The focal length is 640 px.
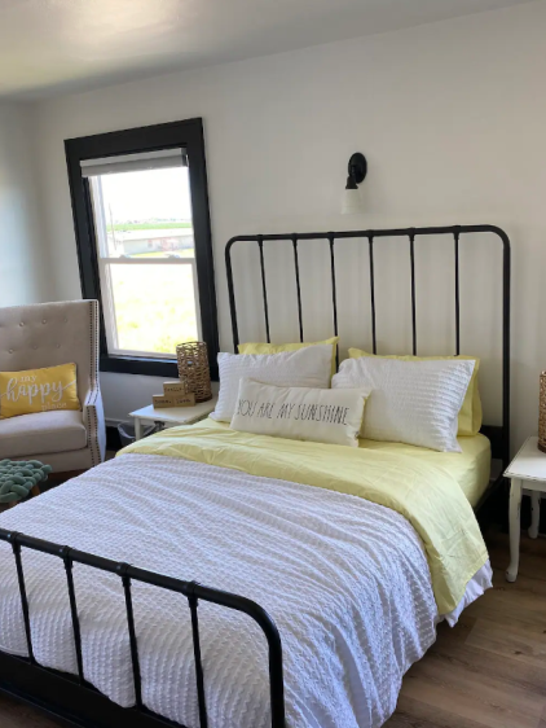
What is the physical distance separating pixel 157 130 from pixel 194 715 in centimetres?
307

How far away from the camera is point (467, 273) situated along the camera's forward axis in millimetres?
2907

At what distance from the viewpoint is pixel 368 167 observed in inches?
120

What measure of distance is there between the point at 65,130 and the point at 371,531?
3286mm

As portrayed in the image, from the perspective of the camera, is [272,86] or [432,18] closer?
[432,18]

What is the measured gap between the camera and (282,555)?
180cm

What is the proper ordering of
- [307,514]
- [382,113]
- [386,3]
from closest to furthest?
[307,514] < [386,3] < [382,113]

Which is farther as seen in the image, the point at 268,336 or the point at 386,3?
the point at 268,336

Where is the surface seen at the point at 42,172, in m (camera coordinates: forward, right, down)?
(4.19, -1.52, -1.26)

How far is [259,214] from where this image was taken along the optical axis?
3439mm

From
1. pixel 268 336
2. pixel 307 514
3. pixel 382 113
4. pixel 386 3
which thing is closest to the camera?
pixel 307 514

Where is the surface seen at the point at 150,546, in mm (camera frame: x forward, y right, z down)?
(1884, -360, 536)

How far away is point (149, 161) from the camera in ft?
12.1

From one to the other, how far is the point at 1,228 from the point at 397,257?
2503mm

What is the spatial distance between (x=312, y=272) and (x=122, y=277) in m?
1.43

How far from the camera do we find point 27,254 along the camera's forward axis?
4.17 meters

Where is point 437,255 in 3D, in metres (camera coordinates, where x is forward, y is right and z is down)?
(2.97, 0.77, -0.50)

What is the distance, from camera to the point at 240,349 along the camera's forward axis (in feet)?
11.2

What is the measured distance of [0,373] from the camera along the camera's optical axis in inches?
145

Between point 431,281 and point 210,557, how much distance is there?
1792 mm

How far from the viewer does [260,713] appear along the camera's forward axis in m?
1.38

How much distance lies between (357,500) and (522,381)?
1.19m

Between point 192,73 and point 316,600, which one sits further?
point 192,73
